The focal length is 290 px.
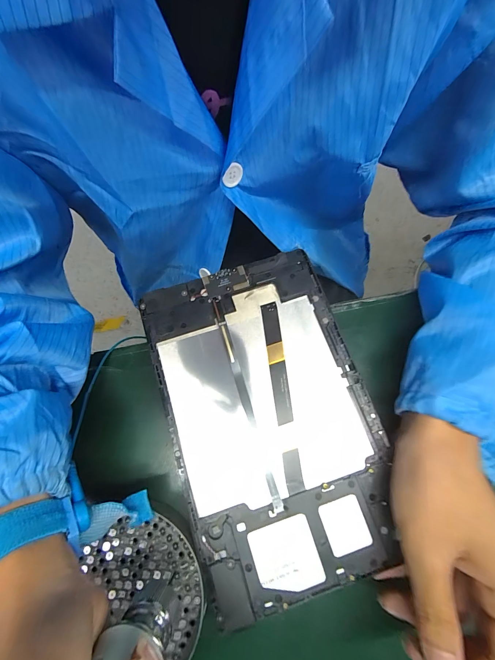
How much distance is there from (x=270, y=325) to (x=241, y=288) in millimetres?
40

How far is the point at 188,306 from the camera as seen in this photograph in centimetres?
24.2

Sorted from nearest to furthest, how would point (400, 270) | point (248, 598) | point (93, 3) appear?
point (93, 3) → point (248, 598) → point (400, 270)

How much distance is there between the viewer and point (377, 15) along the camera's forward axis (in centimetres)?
16.4

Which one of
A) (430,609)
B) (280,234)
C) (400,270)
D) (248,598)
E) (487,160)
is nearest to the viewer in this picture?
(430,609)

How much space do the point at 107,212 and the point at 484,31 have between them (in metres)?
0.287

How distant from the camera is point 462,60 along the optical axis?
0.616ft

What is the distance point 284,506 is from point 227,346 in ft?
0.400

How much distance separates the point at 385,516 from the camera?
0.199m

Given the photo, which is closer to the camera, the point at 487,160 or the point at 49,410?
the point at 49,410

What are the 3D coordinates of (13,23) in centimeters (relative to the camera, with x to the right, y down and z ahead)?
(-10.6, -13.9, 13.0)

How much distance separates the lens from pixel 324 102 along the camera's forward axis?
0.654 ft

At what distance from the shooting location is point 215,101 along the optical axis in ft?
0.686

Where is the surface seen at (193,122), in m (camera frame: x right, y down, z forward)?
(-0.037, -0.141, 0.195)

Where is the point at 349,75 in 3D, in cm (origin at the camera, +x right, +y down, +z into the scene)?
(6.5, -16.3, 18.5)

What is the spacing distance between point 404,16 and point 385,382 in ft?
0.811

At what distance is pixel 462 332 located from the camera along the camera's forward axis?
7.80 inches

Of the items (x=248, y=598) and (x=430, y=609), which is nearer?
(x=430, y=609)

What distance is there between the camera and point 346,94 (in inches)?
7.58

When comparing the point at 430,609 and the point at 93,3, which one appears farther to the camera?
the point at 430,609

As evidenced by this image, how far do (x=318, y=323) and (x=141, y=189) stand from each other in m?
0.181

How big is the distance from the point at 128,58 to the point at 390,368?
288 mm

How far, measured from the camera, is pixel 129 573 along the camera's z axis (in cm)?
20.4
